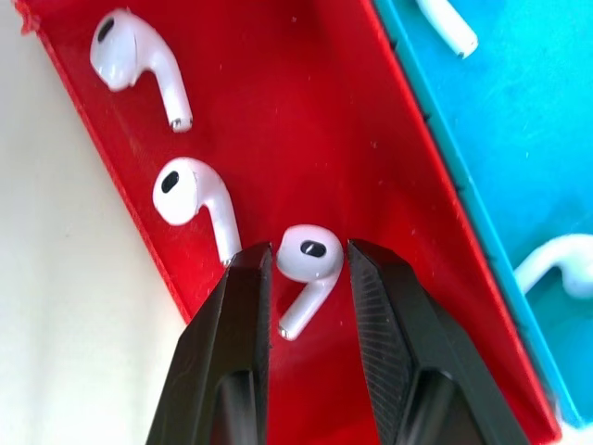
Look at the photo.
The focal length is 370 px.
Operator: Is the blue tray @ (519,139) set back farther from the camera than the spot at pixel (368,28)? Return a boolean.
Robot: true
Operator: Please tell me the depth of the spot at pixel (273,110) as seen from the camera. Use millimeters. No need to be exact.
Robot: Maybe 108 millimetres.
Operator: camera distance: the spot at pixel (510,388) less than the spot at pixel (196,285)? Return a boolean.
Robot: true
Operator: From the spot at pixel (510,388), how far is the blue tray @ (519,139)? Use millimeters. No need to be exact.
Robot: ~69 millimetres
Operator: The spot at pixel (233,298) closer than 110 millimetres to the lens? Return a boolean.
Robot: true
